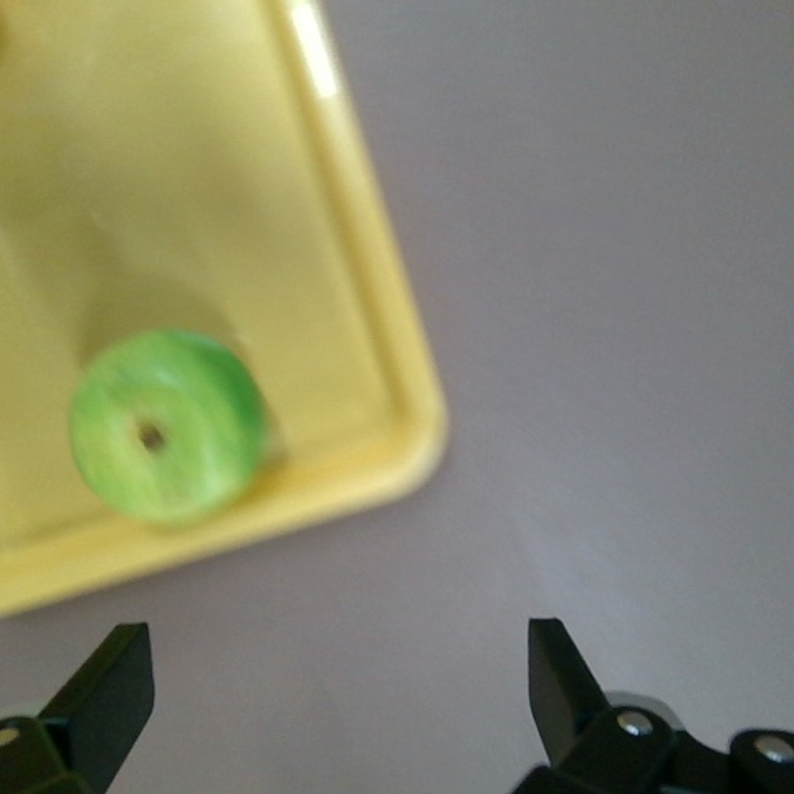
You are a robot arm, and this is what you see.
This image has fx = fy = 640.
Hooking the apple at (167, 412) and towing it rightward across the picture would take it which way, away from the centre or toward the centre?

Toward the centre

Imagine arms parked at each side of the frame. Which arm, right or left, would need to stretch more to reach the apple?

Right

